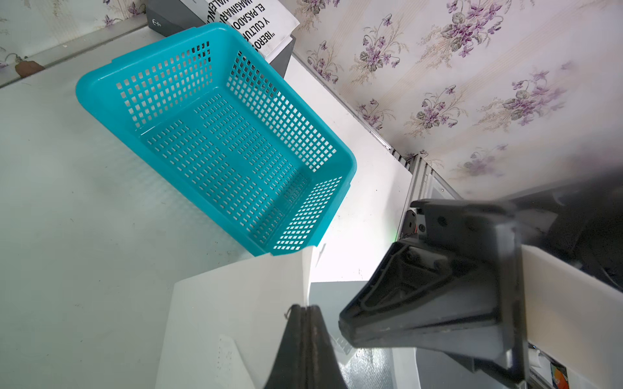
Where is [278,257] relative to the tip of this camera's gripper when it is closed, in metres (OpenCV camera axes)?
(-0.018, -0.013, 0.038)

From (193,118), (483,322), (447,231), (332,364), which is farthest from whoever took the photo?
(193,118)

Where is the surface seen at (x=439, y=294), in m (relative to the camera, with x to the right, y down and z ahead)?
(0.068, 0.050, 0.113)

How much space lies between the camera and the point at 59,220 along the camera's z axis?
0.286 meters

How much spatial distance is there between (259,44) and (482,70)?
527mm

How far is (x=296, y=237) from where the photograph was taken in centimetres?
36.6

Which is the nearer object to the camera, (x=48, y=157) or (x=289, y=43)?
(x=48, y=157)

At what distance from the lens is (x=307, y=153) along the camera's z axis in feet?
1.535

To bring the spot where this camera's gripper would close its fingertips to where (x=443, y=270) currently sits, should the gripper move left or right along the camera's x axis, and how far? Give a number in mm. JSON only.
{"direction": "right", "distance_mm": 84}

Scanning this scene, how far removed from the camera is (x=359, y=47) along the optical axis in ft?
2.006

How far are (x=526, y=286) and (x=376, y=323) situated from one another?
0.087m

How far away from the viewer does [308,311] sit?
88 mm

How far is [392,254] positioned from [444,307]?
0.057 metres

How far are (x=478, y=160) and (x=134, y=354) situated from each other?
892 millimetres

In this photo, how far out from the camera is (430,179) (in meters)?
0.733

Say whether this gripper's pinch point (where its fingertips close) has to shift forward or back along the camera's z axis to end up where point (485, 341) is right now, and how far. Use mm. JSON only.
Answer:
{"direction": "forward", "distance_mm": 19}

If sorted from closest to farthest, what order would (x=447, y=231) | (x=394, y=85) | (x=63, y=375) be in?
(x=447, y=231)
(x=63, y=375)
(x=394, y=85)

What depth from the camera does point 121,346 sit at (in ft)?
0.912

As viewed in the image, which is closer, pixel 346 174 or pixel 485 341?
pixel 485 341

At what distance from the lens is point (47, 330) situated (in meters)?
0.254

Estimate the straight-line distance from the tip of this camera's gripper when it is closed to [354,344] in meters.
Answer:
0.038

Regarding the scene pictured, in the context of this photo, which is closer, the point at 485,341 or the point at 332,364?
the point at 332,364

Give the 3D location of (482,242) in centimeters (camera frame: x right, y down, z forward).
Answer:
(9.8, 2.6, 12.2)

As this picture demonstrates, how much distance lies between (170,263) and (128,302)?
62 mm

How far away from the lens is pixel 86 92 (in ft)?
0.832

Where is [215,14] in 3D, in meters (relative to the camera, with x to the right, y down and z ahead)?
(-0.176, -0.320, 0.420)

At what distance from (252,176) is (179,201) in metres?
0.130
